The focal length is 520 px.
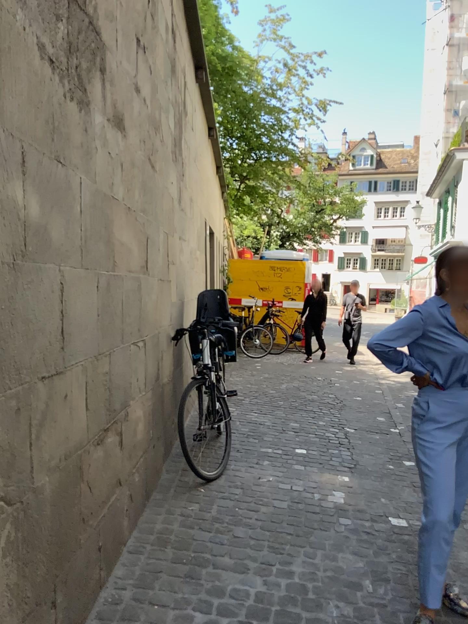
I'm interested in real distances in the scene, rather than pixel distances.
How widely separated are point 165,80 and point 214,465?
9.51 feet

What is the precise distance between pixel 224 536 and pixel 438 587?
1.08 m

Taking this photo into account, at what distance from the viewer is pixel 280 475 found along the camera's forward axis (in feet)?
12.2

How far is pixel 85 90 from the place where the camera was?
203 cm

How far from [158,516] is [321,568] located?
0.93 metres

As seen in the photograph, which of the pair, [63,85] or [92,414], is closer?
[63,85]

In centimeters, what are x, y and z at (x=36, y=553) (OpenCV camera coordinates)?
(-61, 74, 159)

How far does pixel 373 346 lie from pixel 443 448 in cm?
51

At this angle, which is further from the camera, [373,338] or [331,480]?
[331,480]

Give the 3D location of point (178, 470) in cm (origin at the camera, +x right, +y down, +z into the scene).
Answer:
(-40, 113, 364)

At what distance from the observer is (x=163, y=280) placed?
12.3 ft

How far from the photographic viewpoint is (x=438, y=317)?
7.04 ft

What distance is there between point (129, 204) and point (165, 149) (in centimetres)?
142

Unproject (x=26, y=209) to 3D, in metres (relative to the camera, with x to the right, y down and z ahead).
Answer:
(-0.60, -0.29, 1.50)

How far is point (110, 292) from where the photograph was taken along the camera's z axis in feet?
7.67

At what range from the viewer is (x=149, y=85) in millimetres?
3207

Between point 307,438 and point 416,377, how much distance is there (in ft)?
8.72

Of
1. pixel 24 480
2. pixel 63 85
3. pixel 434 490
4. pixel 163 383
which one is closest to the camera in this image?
pixel 24 480

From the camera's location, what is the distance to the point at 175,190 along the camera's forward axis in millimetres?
4480

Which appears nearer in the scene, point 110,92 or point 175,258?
point 110,92

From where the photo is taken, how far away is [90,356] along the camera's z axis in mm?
2059

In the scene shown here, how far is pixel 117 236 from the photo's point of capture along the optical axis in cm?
246

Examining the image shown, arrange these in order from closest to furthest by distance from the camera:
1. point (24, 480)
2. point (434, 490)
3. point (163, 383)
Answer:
point (24, 480)
point (434, 490)
point (163, 383)
